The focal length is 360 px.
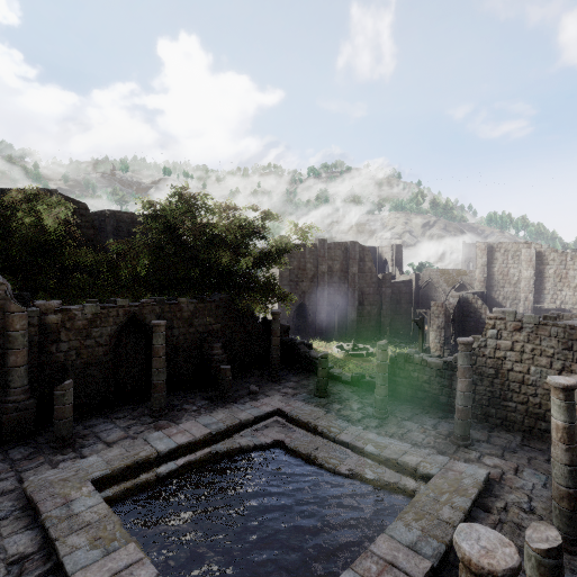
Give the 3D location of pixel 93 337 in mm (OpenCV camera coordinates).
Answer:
(-8437, 2097, 16301)

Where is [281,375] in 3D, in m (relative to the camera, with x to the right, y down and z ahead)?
(-0.34, 5.11, 22.04)

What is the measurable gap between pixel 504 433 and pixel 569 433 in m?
6.67

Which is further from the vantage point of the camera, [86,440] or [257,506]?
[86,440]

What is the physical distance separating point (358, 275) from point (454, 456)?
34095 mm

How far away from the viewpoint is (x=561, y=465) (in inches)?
346

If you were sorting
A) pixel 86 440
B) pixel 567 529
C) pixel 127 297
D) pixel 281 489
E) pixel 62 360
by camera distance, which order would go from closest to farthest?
pixel 567 529, pixel 281 489, pixel 86 440, pixel 62 360, pixel 127 297

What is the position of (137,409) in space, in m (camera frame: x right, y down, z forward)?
(-6.59, 5.28, 16.63)

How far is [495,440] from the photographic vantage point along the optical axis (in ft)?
46.3

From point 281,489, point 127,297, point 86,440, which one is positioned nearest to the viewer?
point 281,489

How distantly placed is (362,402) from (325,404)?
1889 millimetres

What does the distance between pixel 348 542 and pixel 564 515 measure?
206 inches

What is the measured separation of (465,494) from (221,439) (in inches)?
331

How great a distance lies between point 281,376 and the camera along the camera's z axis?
21868mm

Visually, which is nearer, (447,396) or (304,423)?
(304,423)

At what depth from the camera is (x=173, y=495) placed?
1126cm

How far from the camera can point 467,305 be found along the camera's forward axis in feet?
119

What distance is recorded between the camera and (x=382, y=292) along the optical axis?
1854 inches

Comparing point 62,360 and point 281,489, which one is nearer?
point 281,489

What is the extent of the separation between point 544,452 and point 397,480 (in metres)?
5.90

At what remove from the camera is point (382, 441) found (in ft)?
44.5

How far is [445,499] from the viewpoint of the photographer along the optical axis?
10073 millimetres

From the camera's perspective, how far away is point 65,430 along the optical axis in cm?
1344
